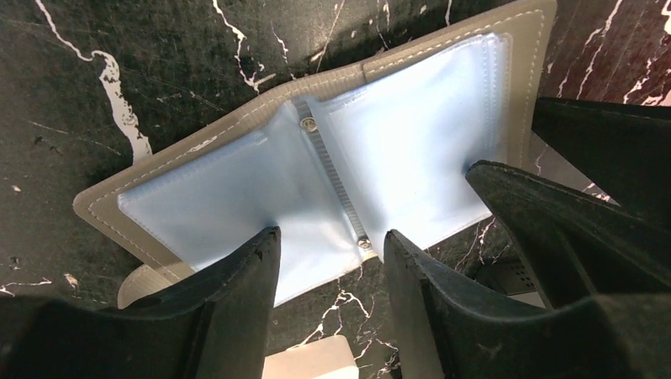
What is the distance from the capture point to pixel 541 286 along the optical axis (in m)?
0.139

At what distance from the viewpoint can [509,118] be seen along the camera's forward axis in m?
0.140

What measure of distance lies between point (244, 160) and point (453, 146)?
78 millimetres

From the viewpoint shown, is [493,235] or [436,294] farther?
[493,235]

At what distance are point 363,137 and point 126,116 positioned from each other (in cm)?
7.3

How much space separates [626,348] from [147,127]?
12.0 centimetres

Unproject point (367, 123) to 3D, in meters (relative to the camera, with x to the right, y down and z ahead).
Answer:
(0.010, -0.022, 0.120)

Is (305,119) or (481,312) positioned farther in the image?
(305,119)

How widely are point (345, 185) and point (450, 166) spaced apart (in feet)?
0.143

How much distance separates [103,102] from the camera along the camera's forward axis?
102 mm

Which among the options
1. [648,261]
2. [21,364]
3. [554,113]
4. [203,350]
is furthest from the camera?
[554,113]

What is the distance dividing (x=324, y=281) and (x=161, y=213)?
0.292 feet

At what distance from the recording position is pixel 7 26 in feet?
0.281

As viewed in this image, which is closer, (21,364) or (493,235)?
(21,364)

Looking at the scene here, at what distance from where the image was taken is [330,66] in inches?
4.67

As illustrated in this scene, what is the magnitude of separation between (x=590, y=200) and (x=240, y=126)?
0.111m

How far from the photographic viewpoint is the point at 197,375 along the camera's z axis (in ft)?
0.201

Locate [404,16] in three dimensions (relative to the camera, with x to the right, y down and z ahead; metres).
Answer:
(0.022, -0.055, 0.116)

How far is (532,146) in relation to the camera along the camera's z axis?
178mm

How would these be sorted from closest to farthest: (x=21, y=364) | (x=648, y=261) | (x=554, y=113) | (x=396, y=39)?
(x=21, y=364) < (x=648, y=261) < (x=396, y=39) < (x=554, y=113)

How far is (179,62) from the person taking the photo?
0.103 meters

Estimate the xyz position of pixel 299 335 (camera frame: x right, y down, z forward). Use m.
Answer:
(-0.021, 0.087, 0.214)

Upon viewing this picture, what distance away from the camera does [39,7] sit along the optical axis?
0.280ft
